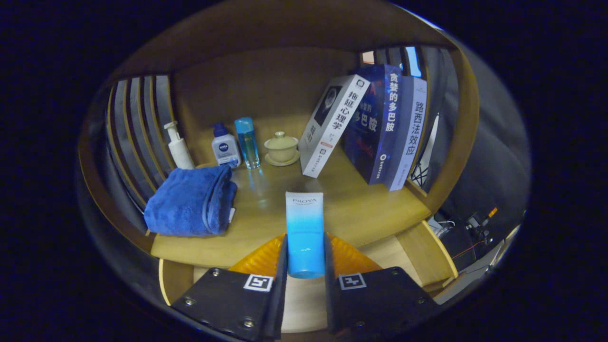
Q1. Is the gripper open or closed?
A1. The gripper is closed around a blue and white tube.

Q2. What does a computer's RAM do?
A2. Temporarily holds data in use

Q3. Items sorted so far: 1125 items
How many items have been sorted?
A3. 1125 items have been sorted so far.

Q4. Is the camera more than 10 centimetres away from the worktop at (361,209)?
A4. Yes.

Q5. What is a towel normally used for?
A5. Drying things

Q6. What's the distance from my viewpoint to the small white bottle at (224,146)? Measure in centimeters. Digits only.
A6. 32.3

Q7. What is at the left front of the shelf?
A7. It is a folded blue towel.

